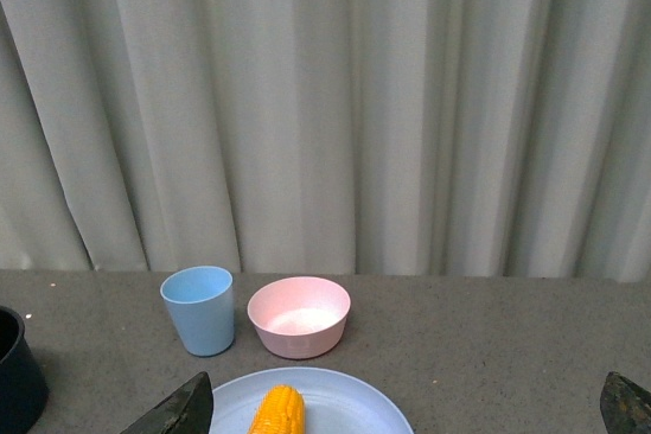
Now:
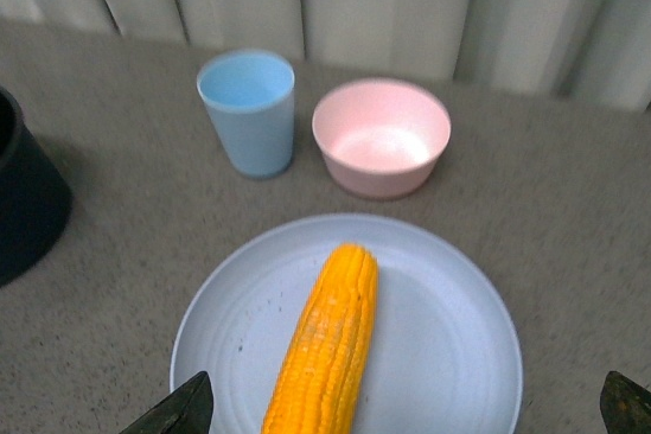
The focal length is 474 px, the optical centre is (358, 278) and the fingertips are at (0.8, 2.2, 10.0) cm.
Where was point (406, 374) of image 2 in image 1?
out of view
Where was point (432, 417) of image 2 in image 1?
out of view
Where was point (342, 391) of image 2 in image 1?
out of view
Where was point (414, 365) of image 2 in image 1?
out of view
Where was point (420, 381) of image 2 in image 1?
out of view
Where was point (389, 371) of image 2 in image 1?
out of view
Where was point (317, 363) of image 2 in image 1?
out of view
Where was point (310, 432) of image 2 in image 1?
out of view
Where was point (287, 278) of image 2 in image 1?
[233, 424]
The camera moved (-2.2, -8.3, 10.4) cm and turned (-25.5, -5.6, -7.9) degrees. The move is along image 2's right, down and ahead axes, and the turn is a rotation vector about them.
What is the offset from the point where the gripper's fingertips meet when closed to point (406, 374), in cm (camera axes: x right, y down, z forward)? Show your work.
Same point in image 1: out of view, so can't triangulate
Estimated depth ≈ 32.0 cm
Right of the camera = (x - centre x) · depth / focal length = (406 - 358) · 32.0 / 474 = 3.2 cm
Down from the camera = (y - centre y) · depth / focal length = (374 - 278) · 32.0 / 474 = 6.5 cm
From the fingertips = (right, down, depth) - fingertips = (3.2, 6.5, 32.0) - (0.8, 2.2, 10.0) = (2.4, 4.3, 22.0) cm
Would closing now pinch that exact spot? no
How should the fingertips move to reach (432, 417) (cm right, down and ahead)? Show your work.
Same point in image 1: out of view, so can't triangulate
Estimated depth ≈ 30.4 cm
Right of the camera = (x - centre x) · depth / focal length = (432 - 358) · 30.4 / 474 = 4.7 cm
Down from the camera = (y - centre y) · depth / focal length = (417 - 278) · 30.4 / 474 = 8.9 cm
From the fingertips = (right, down, depth) - fingertips = (4.7, 8.9, 30.4) - (0.8, 2.2, 10.0) = (3.9, 6.7, 20.4) cm
Would closing now pinch that exact spot? no
